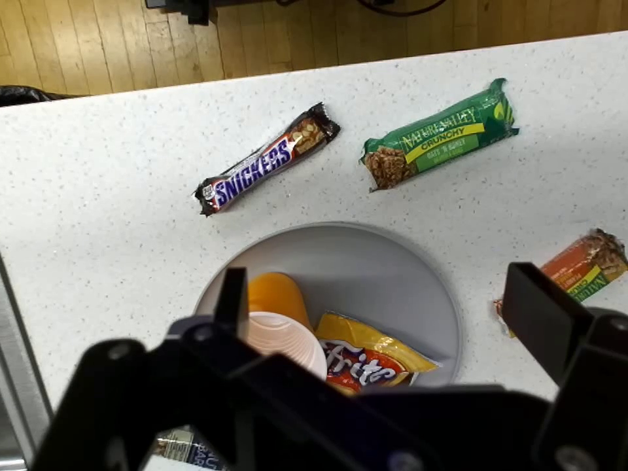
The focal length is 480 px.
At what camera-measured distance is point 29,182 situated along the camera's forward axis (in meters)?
0.410

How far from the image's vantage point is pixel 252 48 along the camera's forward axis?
120.5 cm

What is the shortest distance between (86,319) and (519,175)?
42.8 cm

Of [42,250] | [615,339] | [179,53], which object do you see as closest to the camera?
[615,339]

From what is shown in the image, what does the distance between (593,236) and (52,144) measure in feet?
1.600

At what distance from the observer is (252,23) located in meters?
1.181

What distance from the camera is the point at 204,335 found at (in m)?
0.108

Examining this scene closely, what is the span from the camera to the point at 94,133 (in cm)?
40.0

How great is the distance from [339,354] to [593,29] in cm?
122.9

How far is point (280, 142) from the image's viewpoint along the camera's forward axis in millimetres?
388

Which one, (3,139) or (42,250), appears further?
(42,250)

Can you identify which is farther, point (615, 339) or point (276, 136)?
point (276, 136)

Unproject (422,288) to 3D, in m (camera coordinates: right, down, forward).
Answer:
(0.102, 0.050, 0.459)

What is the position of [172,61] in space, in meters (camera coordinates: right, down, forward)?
(-0.364, -0.447, 1.201)

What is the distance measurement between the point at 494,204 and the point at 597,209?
0.094 metres

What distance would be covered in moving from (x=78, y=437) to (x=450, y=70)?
39.5 centimetres

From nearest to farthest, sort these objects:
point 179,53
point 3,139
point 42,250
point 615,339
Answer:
point 615,339 → point 3,139 → point 42,250 → point 179,53

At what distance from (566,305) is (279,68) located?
1200 millimetres

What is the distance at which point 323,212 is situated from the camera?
436mm

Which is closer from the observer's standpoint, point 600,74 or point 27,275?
point 600,74

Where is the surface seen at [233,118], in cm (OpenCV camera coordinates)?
(-6.9, -10.0, 40.3)

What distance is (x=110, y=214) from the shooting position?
42.4 centimetres

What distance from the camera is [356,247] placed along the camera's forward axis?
0.443m
